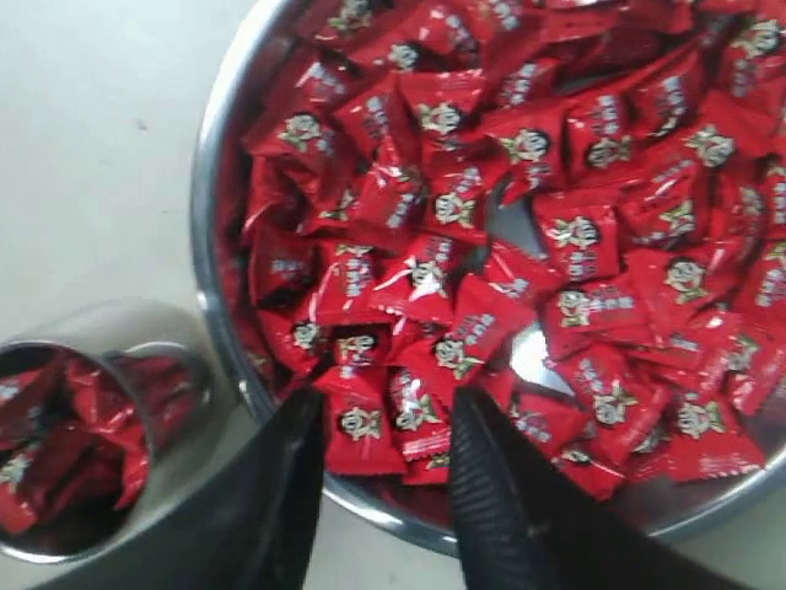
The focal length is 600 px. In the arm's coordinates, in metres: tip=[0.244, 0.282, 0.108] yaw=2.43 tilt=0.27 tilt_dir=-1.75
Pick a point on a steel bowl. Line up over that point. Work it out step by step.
Steel bowl: pixel (667, 510)
Going straight down, the gripper lands at: (423, 325)
Offset right in the picture ≈ 0.084 m
Offset up in the picture ≈ -0.057 m
Picture right, in the arm's axes = (cos(yaw), sin(yaw)) = (cos(2.43), sin(2.43)) = (-0.757, 0.653)
Picture up, in the arm's axes = (-sin(yaw), cos(yaw)) = (-0.653, -0.757)
Move = offset right · picture right + offset up · picture up = 0.084 · (-0.757, 0.653) + (-0.057) · (-0.653, -0.757) = (-0.026, 0.098) m
Goal = tip + move = (0.244, 0.282) + (-0.026, 0.098) = (0.218, 0.380) m
Distance to move = √((-0.026)² + 0.098²) = 0.101 m
Already lined up (within 0.02 m)? 0.101 ≥ 0.02, so no
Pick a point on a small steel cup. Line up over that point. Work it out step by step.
Small steel cup: pixel (118, 337)
Going straight down, the gripper lands at: (423, 325)
Offset right in the picture ≈ -0.094 m
Offset up in the picture ≈ 0.000 m
Picture right, in the arm's axes = (cos(yaw), sin(yaw)) = (cos(2.43), sin(2.43)) = (-0.757, 0.653)
Picture up, in the arm's axes = (-sin(yaw), cos(yaw)) = (-0.653, -0.757)
Move = offset right · picture right + offset up · picture up = -0.094 · (-0.757, 0.653) + 0.000 · (-0.653, -0.757) = (0.071, -0.061) m
Goal = tip + move = (0.244, 0.282) + (0.071, -0.061) = (0.315, 0.221) m
Distance to move = √(0.071² + (-0.061)²) = 0.094 m
Already lined up (within 0.02 m)? 0.094 ≥ 0.02, so no
